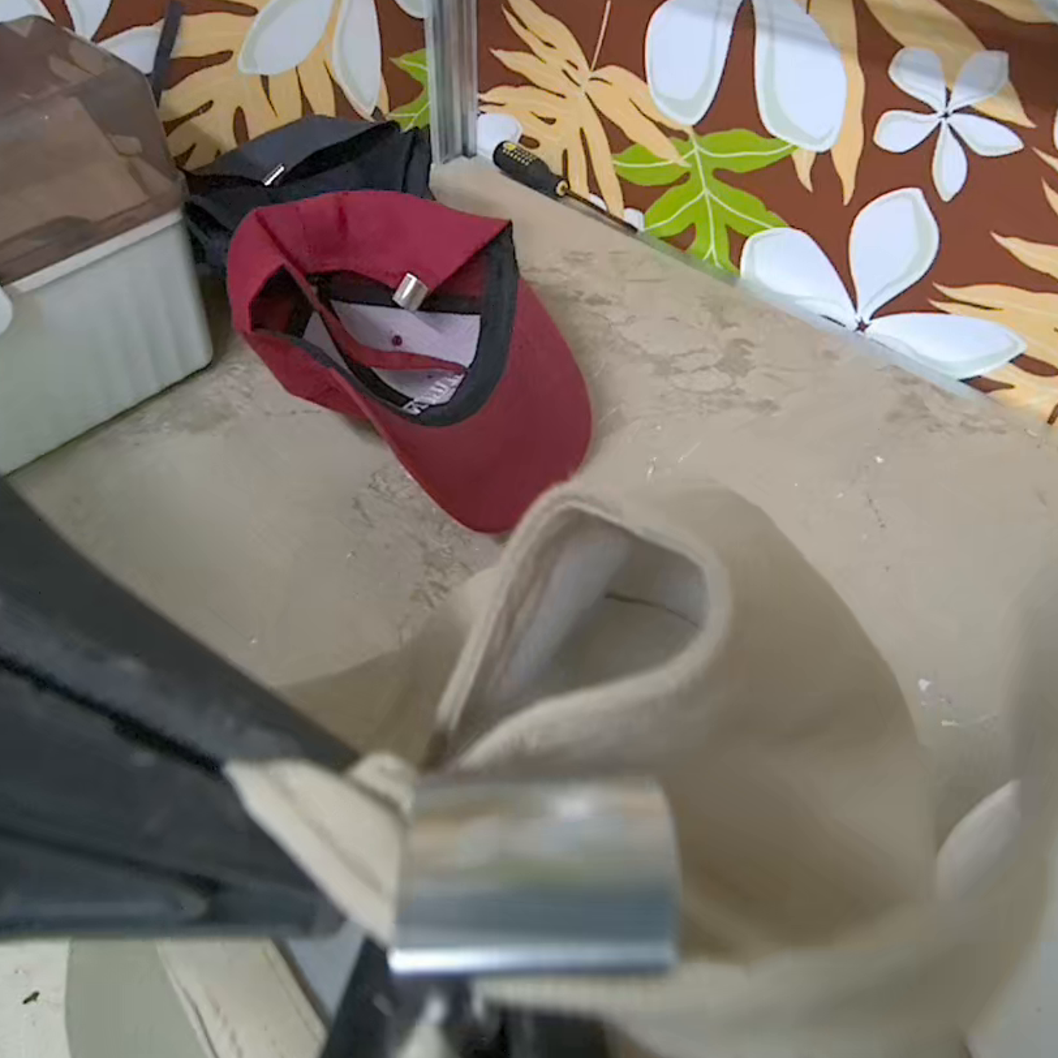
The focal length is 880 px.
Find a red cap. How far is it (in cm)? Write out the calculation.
Location: (392, 319)
Edges: (268, 206), (585, 452)
Apparent span = √((585 − 268)² + (452 − 206)²) = 401 px
Actual span ≈ 25.5 cm
Depth = focal length × actual span ÷ apparent span = 880 × 25.5 ÷ 401 = 56.0 cm
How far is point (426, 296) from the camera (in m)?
0.608
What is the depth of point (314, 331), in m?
0.599
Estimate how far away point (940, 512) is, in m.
0.550
